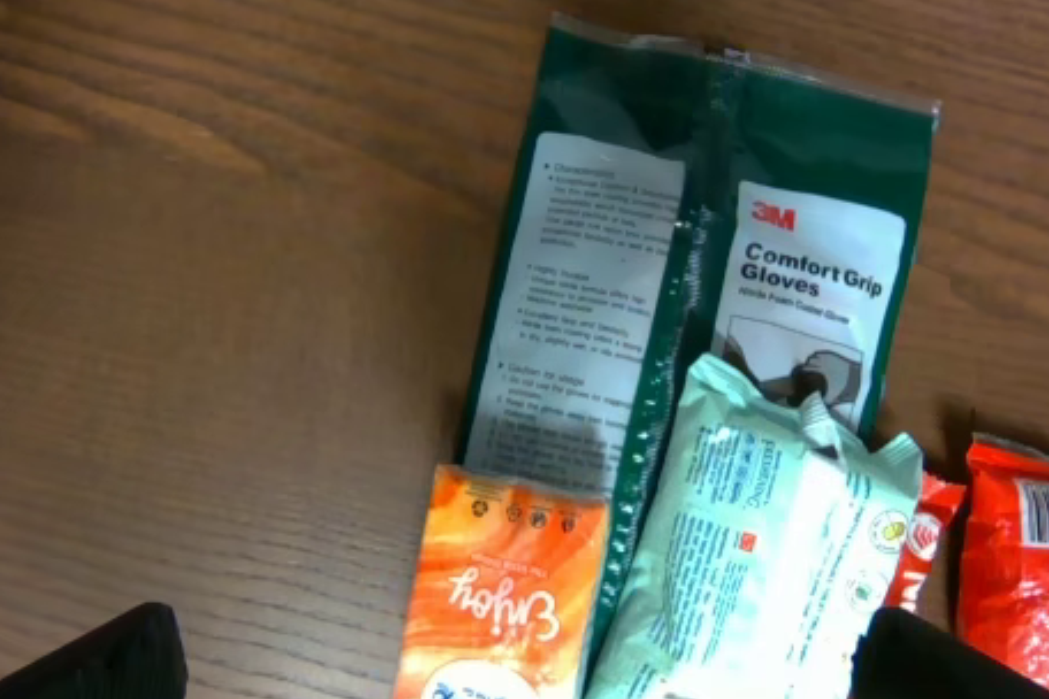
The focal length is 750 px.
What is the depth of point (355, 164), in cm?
25.4
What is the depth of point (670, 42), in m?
0.259
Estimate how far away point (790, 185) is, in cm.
25.1
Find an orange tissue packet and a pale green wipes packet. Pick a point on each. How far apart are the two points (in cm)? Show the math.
Orange tissue packet: at (495, 640), depth ≈ 20.3 cm
Pale green wipes packet: at (780, 509), depth ≈ 21.5 cm
Gap in the image plane ≈ 8.8 cm
Depth gap = 21.5 − 20.3 = 1.2 cm
Straight-line distance = √(gap in the image plane² + depth gap²) = √(8.8² + 1.2²) = 8.9 cm
